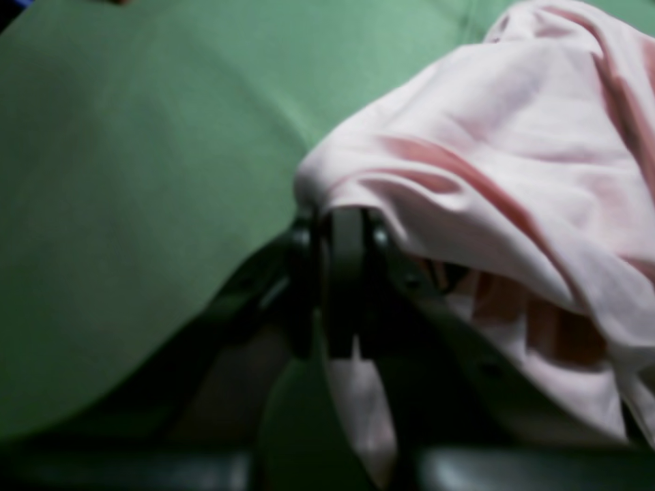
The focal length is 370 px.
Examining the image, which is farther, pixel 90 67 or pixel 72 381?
pixel 90 67

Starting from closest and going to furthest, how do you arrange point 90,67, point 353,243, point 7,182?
1. point 353,243
2. point 7,182
3. point 90,67

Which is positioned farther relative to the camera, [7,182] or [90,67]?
[90,67]

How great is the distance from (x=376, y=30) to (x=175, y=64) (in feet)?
0.570

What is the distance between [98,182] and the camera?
23.8cm

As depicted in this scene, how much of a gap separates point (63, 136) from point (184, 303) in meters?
0.150

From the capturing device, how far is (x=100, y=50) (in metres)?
0.288

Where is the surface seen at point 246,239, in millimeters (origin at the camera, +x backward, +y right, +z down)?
(-231, -50, -4)

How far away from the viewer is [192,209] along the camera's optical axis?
23.7 cm

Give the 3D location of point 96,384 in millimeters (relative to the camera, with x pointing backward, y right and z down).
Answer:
(-188, -118, 71)

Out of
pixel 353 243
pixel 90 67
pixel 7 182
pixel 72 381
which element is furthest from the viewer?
pixel 90 67

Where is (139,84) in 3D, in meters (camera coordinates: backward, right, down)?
(-0.276, -0.140, -0.119)

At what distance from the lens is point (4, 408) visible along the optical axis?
0.589 feet

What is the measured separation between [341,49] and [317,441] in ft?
0.965

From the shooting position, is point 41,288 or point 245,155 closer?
point 41,288

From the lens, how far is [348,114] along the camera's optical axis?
0.926ft

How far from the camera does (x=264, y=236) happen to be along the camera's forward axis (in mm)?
232

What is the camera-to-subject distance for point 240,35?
0.310 meters

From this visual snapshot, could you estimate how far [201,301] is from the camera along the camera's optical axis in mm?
212

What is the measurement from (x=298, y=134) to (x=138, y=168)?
110 mm

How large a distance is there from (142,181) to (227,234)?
0.224ft

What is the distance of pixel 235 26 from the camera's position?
0.313 m

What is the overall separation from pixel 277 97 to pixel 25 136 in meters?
0.173
